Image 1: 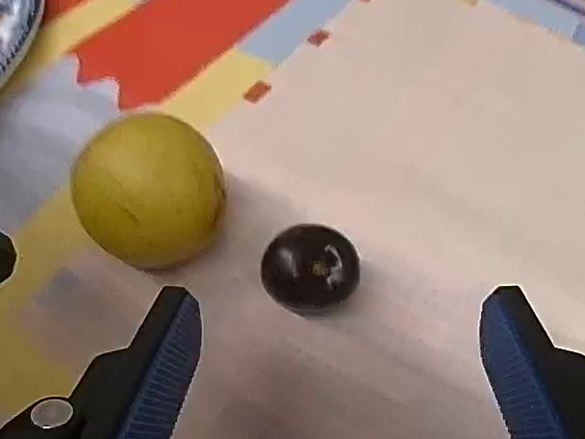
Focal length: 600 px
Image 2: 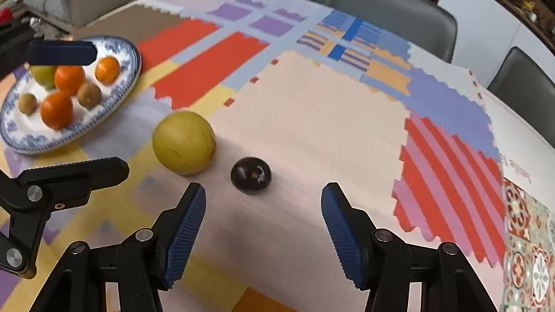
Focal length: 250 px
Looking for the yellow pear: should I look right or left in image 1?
Left
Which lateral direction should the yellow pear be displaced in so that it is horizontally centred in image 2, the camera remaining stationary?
Right
